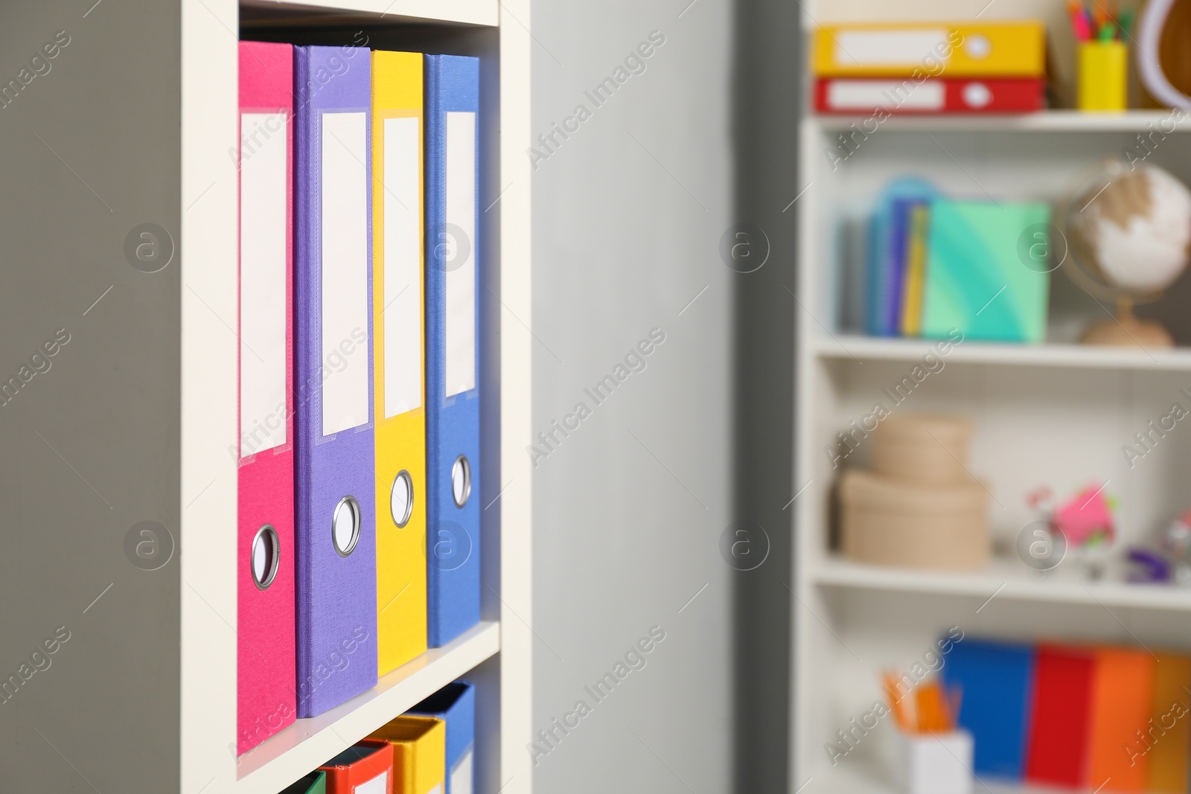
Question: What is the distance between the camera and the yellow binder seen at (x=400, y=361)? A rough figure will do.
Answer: 35in

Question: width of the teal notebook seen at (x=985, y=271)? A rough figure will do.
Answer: 7in

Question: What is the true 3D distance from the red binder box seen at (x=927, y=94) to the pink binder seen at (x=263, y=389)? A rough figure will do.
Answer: 50in

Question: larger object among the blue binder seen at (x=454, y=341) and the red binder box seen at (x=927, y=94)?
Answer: The blue binder

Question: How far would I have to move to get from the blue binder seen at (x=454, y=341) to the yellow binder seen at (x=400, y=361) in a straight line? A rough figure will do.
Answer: 2in

